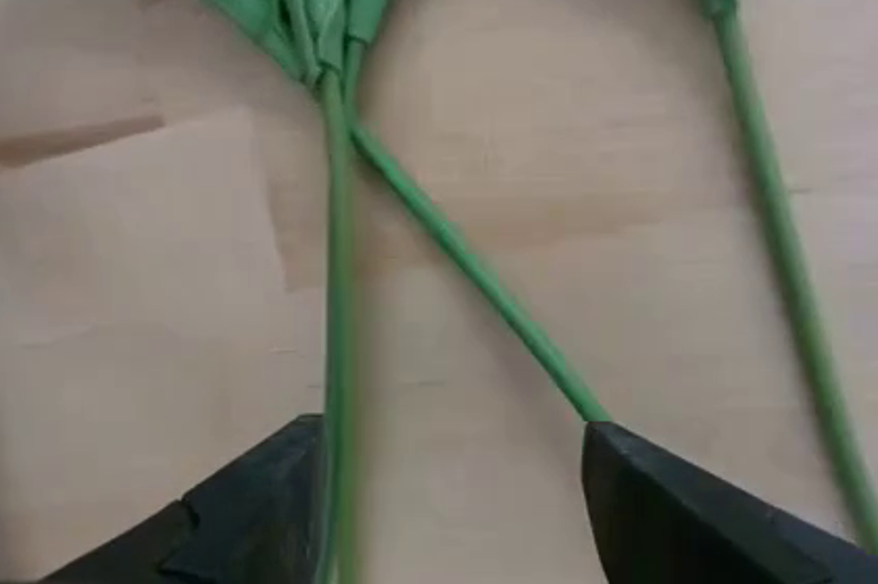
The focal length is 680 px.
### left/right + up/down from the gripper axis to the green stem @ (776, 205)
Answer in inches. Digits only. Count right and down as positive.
+2.5, -1.4

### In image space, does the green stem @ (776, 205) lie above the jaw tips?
yes

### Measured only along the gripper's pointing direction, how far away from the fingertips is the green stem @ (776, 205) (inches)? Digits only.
1.4

